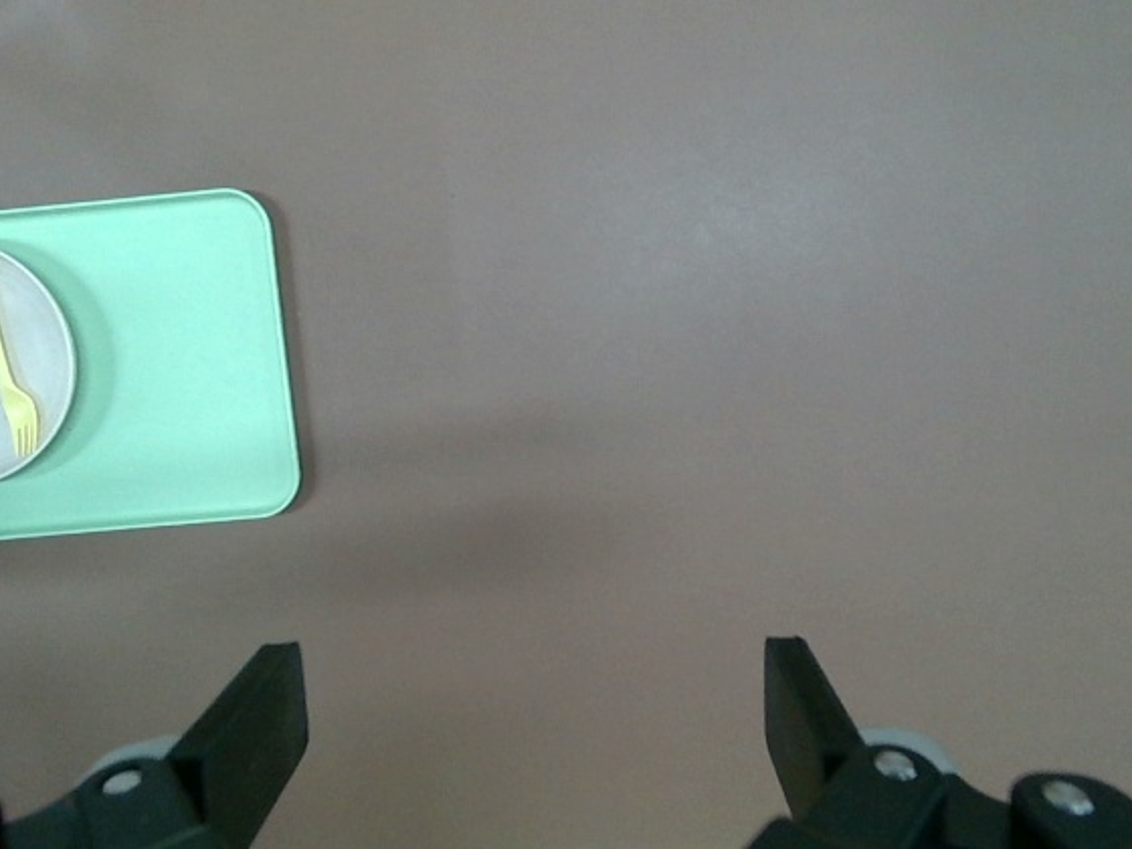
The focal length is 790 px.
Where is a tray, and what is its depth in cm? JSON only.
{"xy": [174, 435], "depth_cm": 63.6}
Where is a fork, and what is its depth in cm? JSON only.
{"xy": [19, 405], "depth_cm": 62.9}
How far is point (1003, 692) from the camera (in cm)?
64.0
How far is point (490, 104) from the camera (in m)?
0.612
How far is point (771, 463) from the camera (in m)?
0.630
